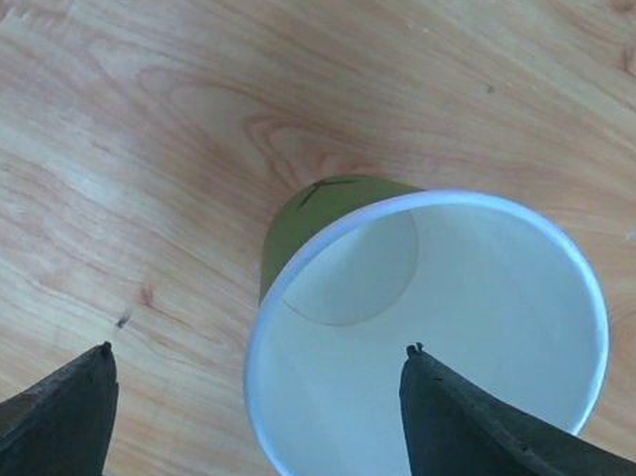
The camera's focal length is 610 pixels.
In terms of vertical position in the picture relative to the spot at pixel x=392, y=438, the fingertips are further up.
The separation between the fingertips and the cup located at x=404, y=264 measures 12 cm.
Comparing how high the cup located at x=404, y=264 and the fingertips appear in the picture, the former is higher.
